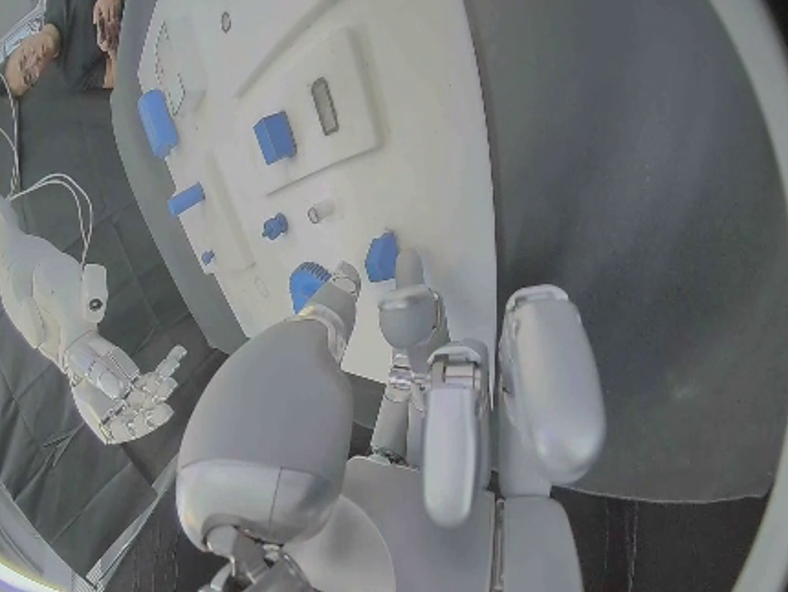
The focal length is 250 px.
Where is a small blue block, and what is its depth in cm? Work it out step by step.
Pixel: (275, 132)
Edge pixels: (268, 116), (282, 156)
Size in the image = sqrt((282 - 268)^2 + (156 - 116)^2) = 42 px
True size: about 2.1 cm
Depth = focal length * true size / size in the image = 250 * 2.1 / 42 = 12.5 cm
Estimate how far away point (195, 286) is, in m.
0.464
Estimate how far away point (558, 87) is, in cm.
6.6
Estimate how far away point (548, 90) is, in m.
0.069
